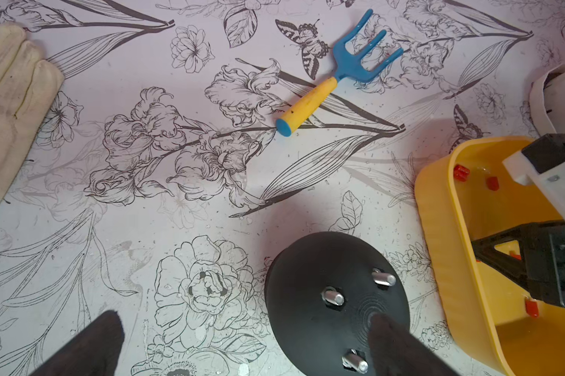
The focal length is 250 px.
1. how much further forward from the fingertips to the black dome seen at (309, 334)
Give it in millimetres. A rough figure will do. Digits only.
54
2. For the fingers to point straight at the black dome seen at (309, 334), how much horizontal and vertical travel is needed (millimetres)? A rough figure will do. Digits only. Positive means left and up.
-45, -84
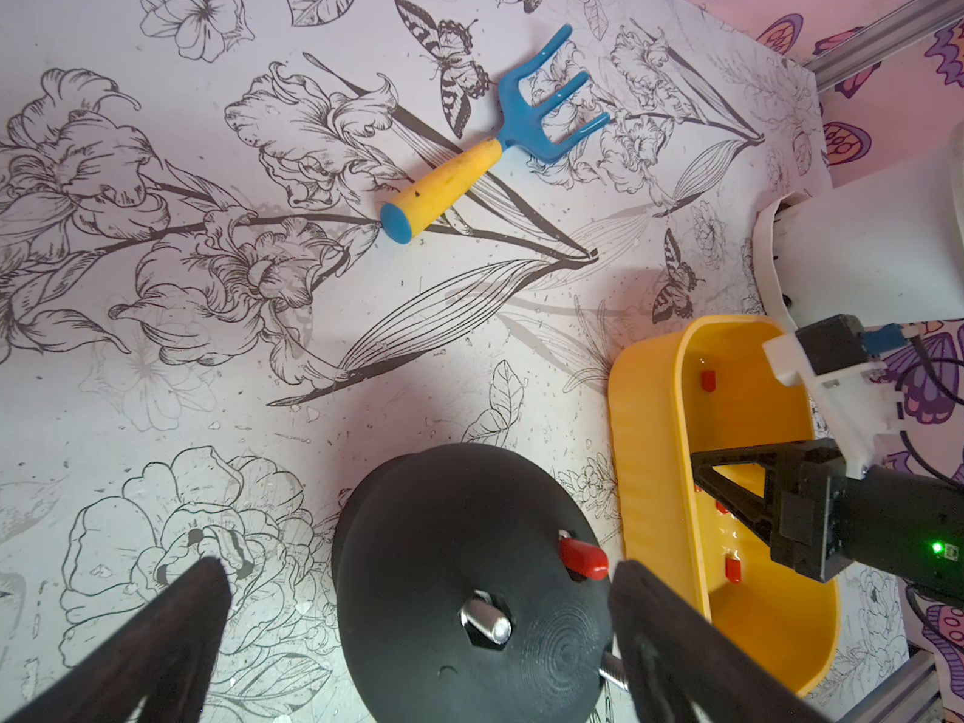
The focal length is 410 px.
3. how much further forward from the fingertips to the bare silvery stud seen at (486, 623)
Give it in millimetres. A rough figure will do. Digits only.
16
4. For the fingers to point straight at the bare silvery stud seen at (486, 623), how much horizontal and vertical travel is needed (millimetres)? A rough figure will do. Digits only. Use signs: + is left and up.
-20, -40
